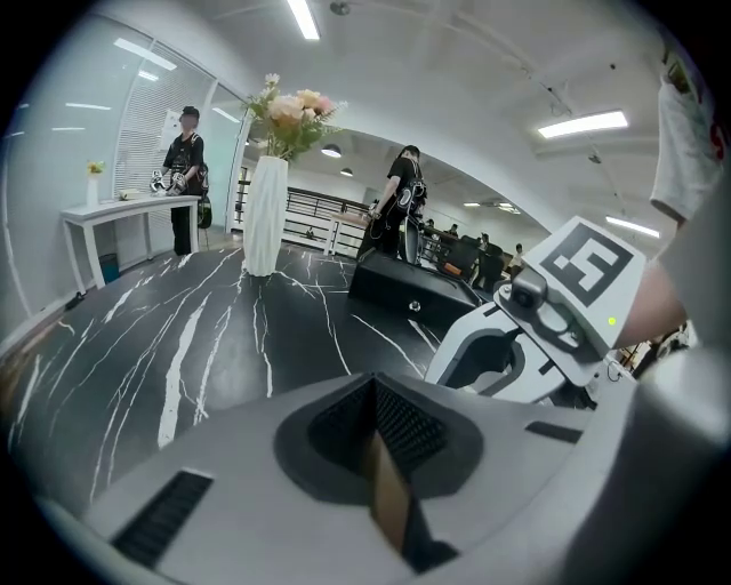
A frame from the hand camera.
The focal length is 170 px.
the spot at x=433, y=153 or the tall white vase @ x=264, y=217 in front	the tall white vase @ x=264, y=217
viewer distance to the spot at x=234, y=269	29.4 cm
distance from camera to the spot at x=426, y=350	25.4 cm
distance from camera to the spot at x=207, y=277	24.2 cm
